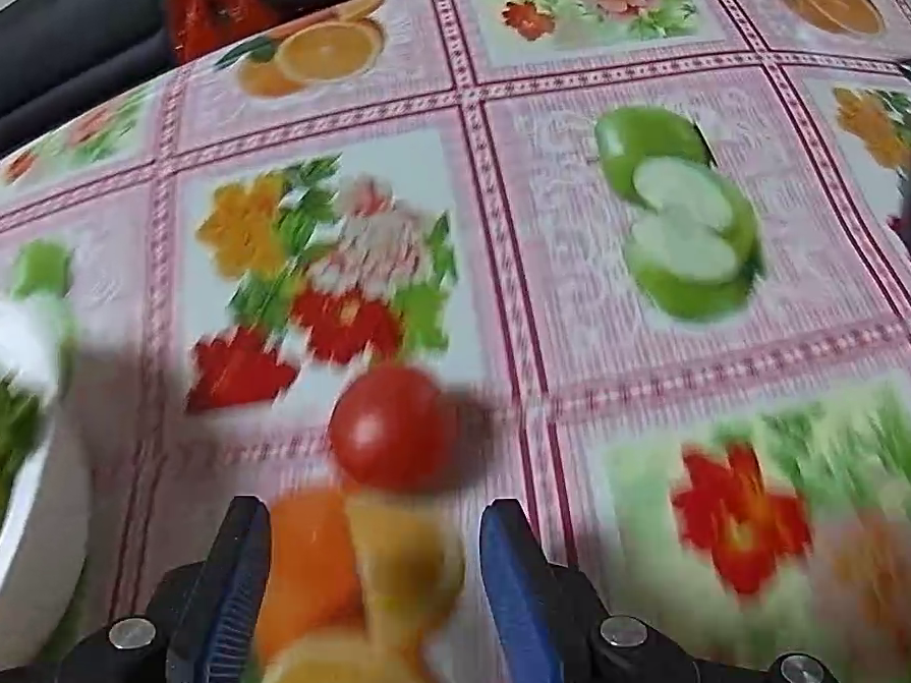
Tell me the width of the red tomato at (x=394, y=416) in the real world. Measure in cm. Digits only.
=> 3.0
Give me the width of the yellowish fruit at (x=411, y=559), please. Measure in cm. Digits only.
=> 2.6
